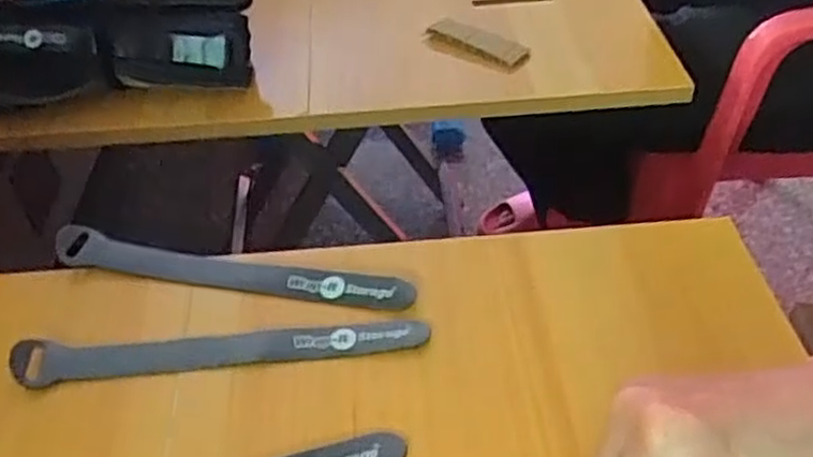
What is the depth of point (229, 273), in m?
0.394
